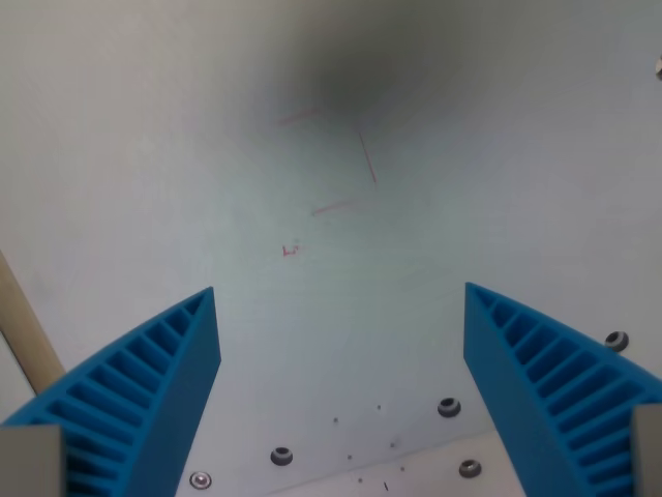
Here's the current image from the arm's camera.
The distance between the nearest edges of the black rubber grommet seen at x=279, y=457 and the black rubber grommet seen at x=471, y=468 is 134 mm.
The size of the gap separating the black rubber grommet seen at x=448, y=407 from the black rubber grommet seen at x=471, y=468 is 42 mm.
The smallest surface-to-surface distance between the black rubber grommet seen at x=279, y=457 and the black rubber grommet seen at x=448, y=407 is 119 mm.
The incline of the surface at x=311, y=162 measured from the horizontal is 0 degrees.
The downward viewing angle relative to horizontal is 72 degrees.
